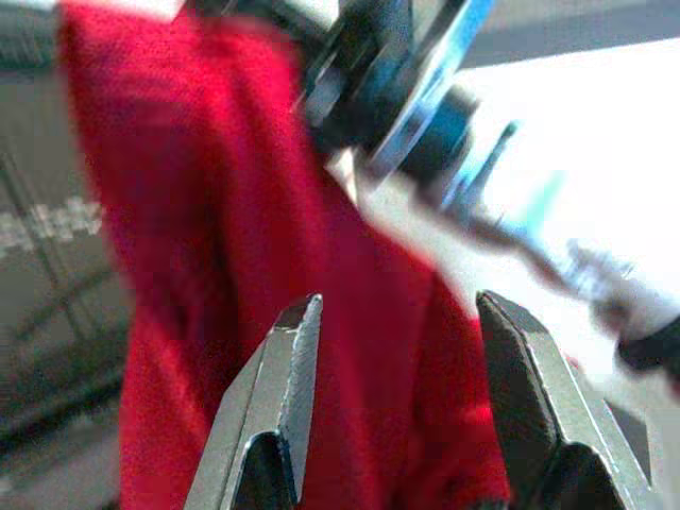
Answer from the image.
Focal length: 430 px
Along the camera's viewing axis, the surface at (521, 448) is 7.6 cm out.
Along the camera's viewing axis, the surface at (628, 296) is 19.7 cm out.
In the comparison between the surface at (491, 322) and the surface at (431, 208), the closer to the camera is the surface at (491, 322).
Looking through the camera, the surface at (92, 451) is about 33.2 cm away.
The picture puts the surface at (579, 296) at a depth of 20.5 cm.
The range from the camera to the surface at (604, 247) is 19.8 cm.
The estimated distance from the surface at (604, 247) to the surface at (579, 296) is 2.6 cm.
